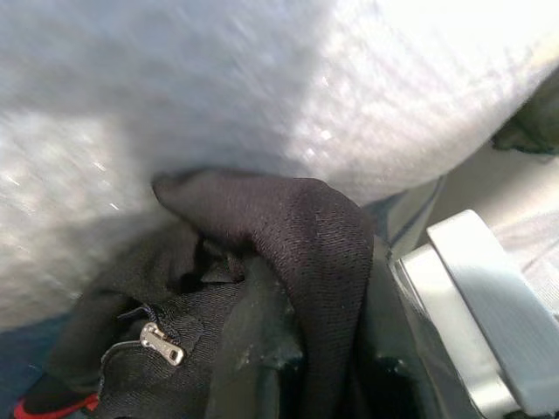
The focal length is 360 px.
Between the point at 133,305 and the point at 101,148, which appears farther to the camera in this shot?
the point at 133,305

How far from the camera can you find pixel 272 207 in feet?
0.24

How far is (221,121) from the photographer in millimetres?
89

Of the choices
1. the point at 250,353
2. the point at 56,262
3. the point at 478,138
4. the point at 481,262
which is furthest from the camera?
the point at 478,138

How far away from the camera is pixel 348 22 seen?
0.09 m

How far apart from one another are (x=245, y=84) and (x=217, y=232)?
0.119 ft

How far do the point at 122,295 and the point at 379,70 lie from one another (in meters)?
0.11

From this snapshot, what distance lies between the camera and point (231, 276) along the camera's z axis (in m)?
0.10

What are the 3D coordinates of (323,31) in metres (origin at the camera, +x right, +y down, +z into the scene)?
(0.010, -0.043, 0.085)

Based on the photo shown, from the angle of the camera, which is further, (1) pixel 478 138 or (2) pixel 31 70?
(1) pixel 478 138

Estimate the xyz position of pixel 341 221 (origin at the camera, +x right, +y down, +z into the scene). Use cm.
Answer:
(1.1, 0.2, 6.8)

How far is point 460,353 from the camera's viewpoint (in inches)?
2.81

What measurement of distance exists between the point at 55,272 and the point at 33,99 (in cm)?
5.9

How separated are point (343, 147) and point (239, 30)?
61 millimetres

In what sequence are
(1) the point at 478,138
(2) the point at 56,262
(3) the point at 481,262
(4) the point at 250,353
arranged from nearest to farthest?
(4) the point at 250,353 → (3) the point at 481,262 → (2) the point at 56,262 → (1) the point at 478,138

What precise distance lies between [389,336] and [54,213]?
0.08m

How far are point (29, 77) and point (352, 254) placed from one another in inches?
2.59

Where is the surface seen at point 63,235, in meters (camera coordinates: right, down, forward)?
(-0.059, 0.007, 0.095)

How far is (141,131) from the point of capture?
8.2cm

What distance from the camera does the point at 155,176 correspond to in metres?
0.09

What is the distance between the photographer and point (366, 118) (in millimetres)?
119

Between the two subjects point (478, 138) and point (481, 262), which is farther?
point (478, 138)

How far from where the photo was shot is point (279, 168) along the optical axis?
0.12 meters
